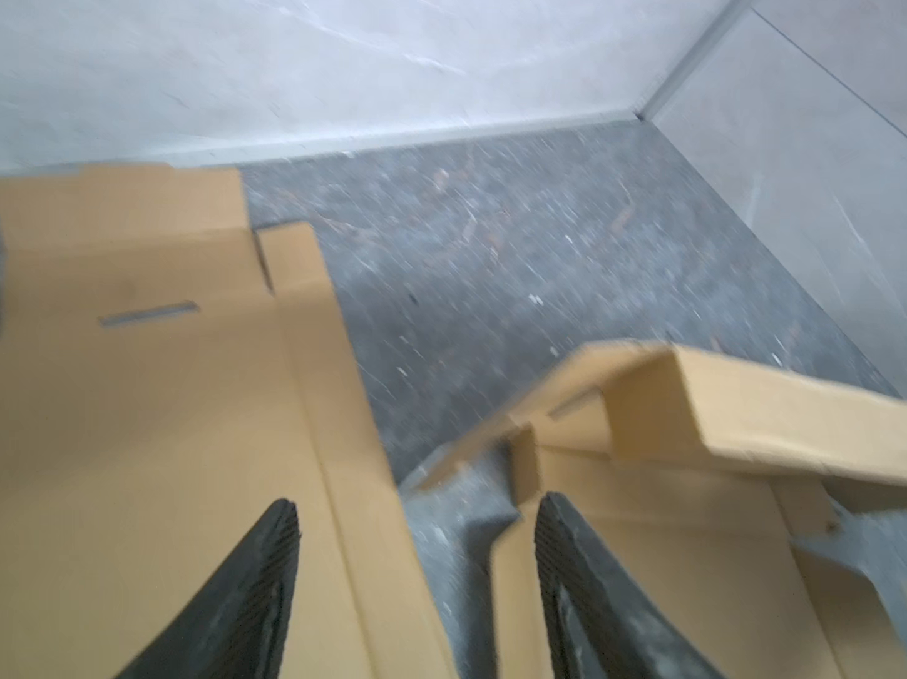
[request] Give the along-axis distance from the fingertip plane to the box at (50,469). [m]
[reply] 0.105 m.
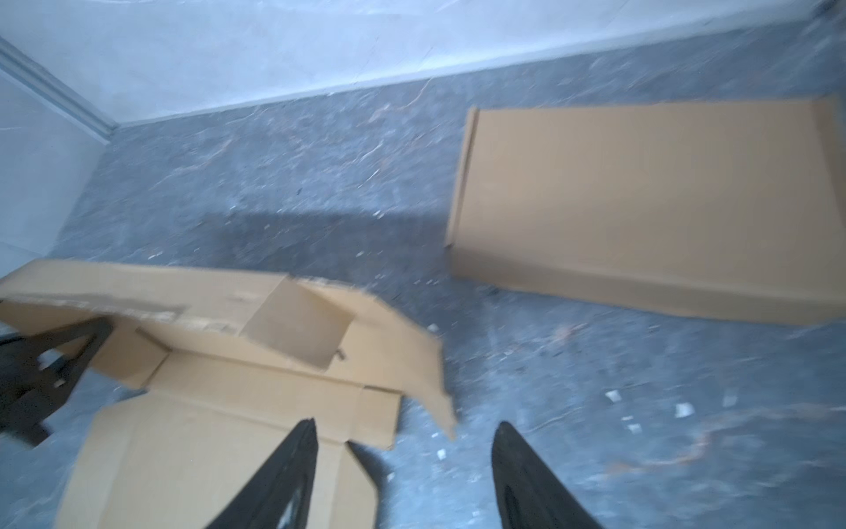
[request] Give the along-axis distance from the fingertip plane to the box at (677,208). [m]
[reply] 0.163 m.
